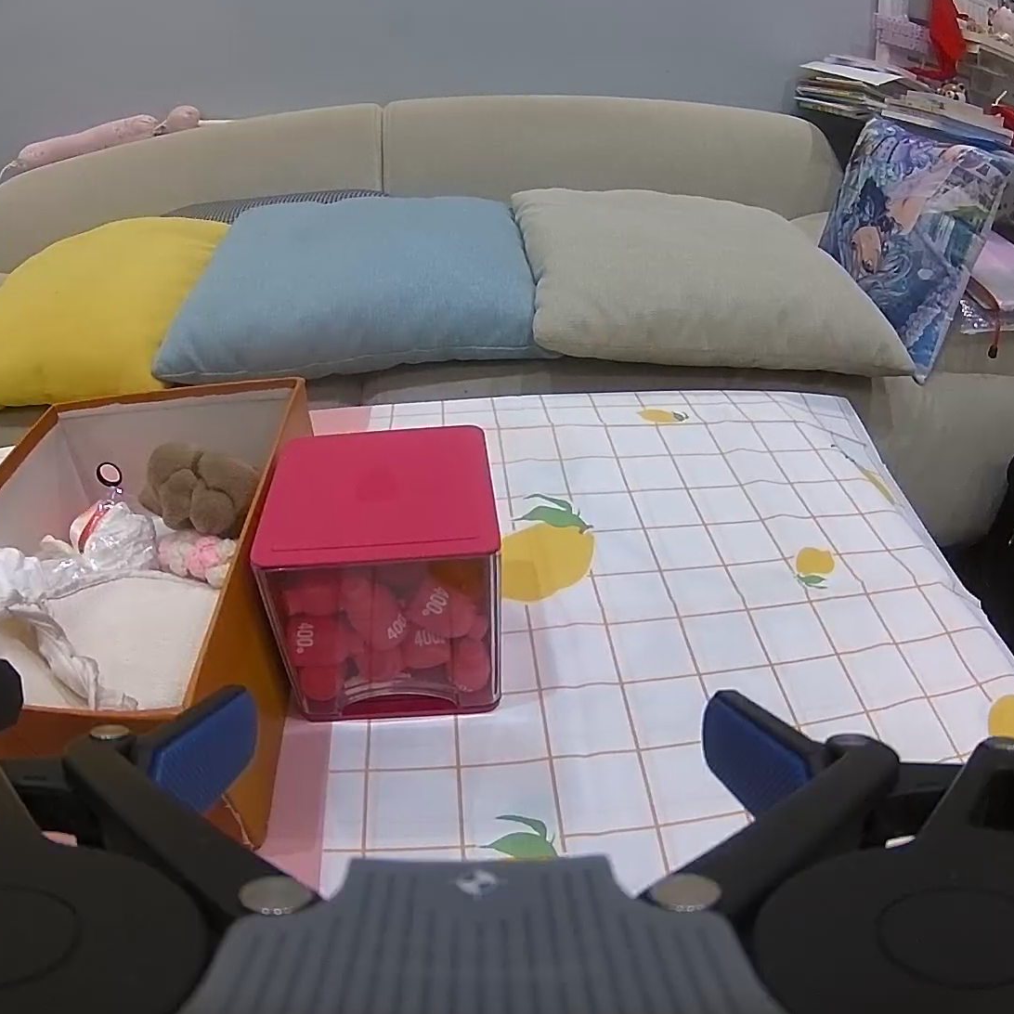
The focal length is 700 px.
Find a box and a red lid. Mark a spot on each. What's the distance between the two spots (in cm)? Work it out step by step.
Box: at (377, 542), depth ~ 32.0 cm
Red lid: at (356, 496), depth ~ 35.0 cm
Gap in the image plane ~ 2.8 cm
Depth gap = 35.0 - 32.0 = 3.0 cm
Straight-line distance = sqrt(gap in the image plane**2 + depth gap**2) = sqrt(2.8**2 + 3.0**2) = 4.1 cm
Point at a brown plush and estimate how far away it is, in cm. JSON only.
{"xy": [196, 487], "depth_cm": 39.7}
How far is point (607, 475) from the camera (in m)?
0.567
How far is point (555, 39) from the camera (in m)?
1.213
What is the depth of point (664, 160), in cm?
121.0
